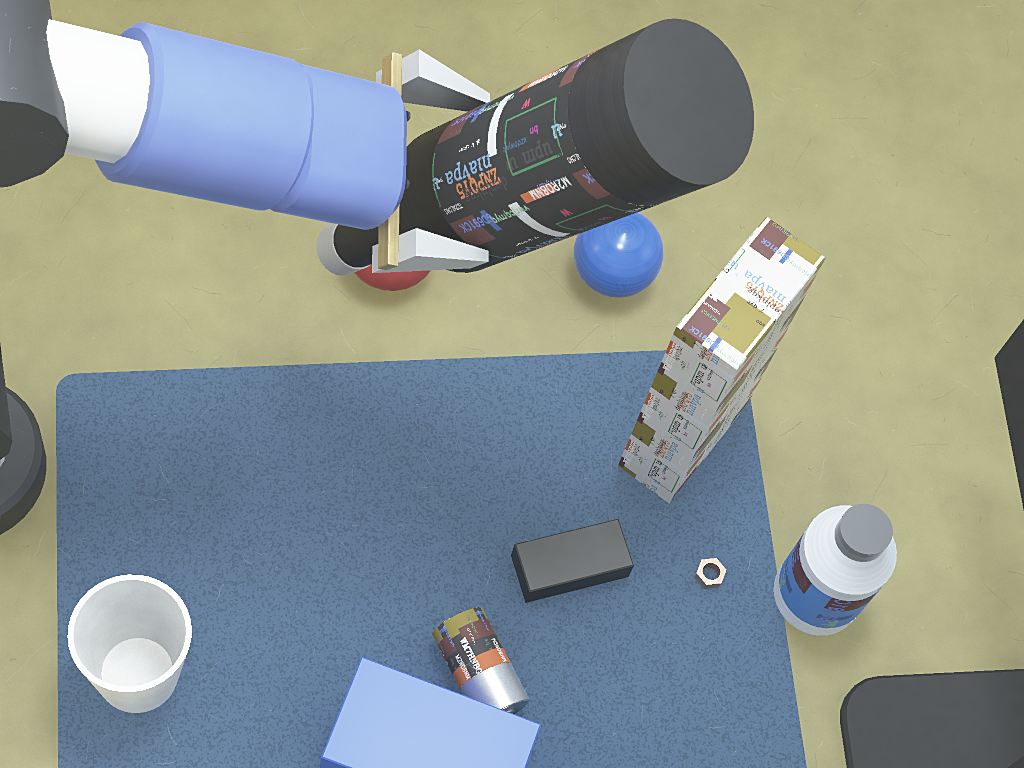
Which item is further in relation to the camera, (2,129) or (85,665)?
(85,665)

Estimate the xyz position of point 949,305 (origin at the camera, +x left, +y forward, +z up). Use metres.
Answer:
(-0.285, 1.351, 0.051)

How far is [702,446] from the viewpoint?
121.0 centimetres

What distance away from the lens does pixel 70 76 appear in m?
0.881

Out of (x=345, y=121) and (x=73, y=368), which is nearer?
(x=345, y=121)

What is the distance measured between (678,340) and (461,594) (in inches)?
8.95

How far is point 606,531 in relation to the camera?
1.234 metres

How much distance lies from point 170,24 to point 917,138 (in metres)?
0.506

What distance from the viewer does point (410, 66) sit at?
1.006 m

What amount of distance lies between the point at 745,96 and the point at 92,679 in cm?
46.8

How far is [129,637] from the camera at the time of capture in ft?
3.911

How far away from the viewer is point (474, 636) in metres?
1.187

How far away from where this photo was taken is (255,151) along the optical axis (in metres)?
0.926

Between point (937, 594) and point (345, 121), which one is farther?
point (937, 594)

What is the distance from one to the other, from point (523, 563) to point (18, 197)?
1.306 ft

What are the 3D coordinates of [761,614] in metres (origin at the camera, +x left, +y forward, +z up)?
(-0.150, 1.247, -0.139)

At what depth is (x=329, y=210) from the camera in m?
0.969
